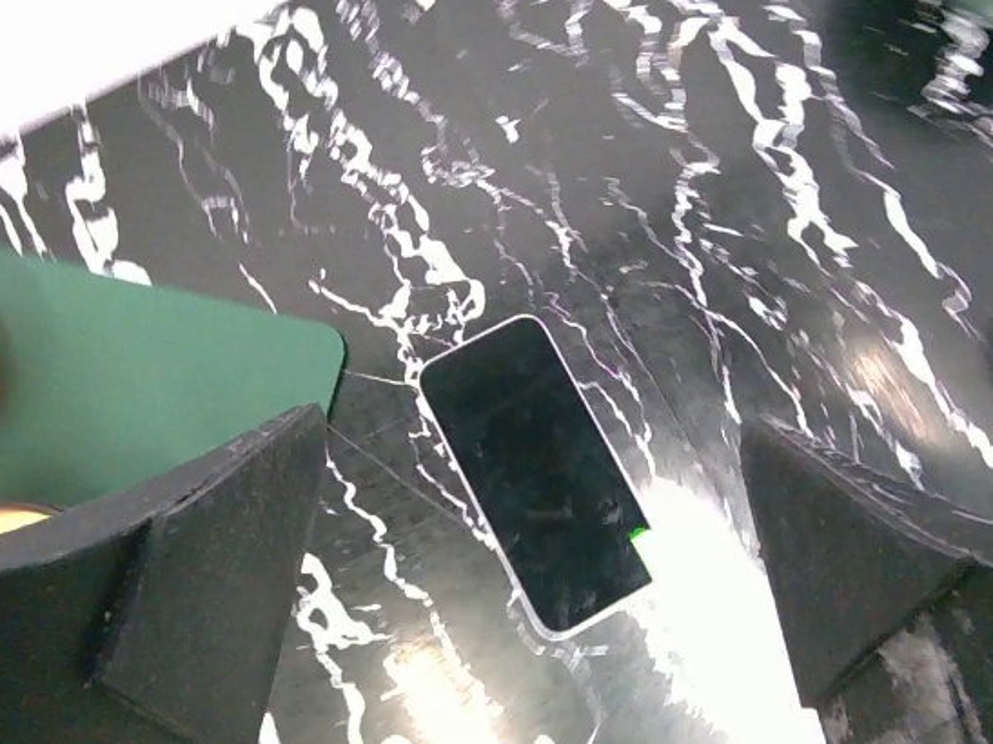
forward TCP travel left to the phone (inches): 3.4
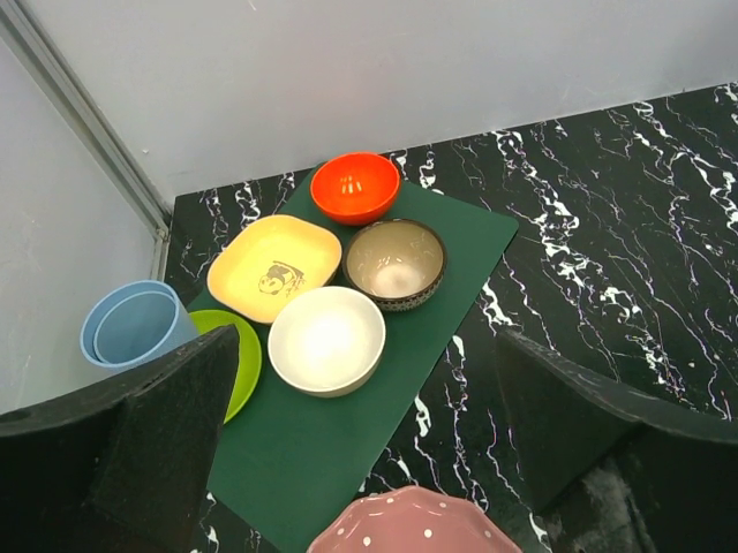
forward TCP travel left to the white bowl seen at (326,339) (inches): 6.8
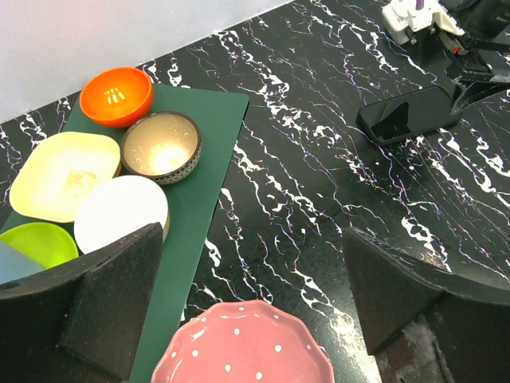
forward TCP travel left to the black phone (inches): 12.8
